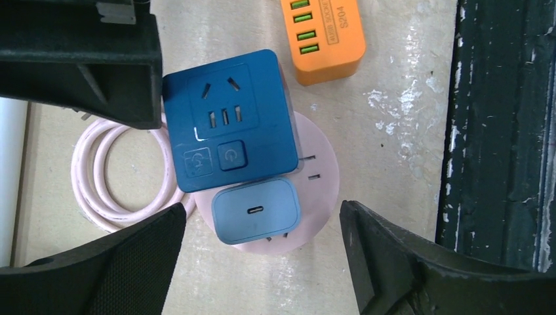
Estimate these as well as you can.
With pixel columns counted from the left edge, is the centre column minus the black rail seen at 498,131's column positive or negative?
negative
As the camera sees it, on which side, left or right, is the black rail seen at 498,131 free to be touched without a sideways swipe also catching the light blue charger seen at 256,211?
right
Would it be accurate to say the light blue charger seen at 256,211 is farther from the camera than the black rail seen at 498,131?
no
